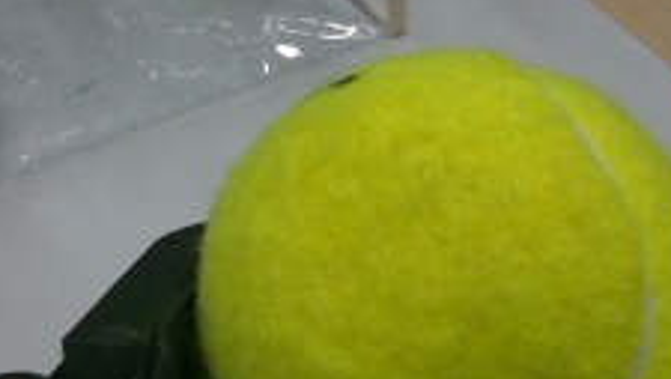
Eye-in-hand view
Of the point at x=365, y=1 and the point at x=28, y=171, which has the smaller depth?
A) the point at x=28, y=171
B) the point at x=365, y=1
A

From where this photo was taken, how far away is the point at x=243, y=120?
A) 9 inches
B) 12 inches
C) 17 inches
D) 6 inches
B

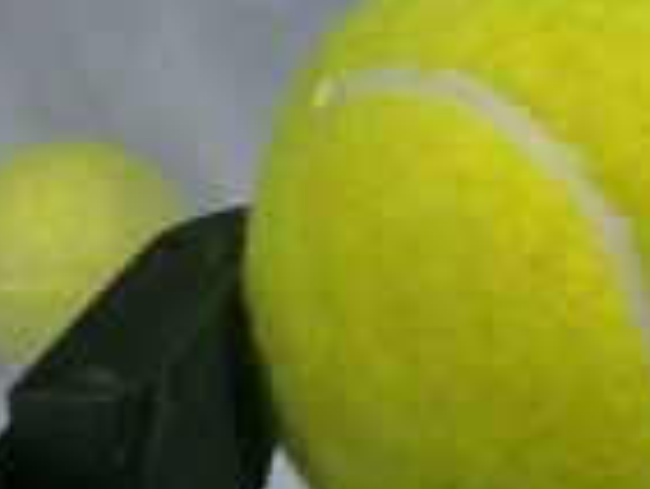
Of the point at x=57, y=177 and the point at x=334, y=256, which has the smaller depth?
A) the point at x=334, y=256
B) the point at x=57, y=177
A

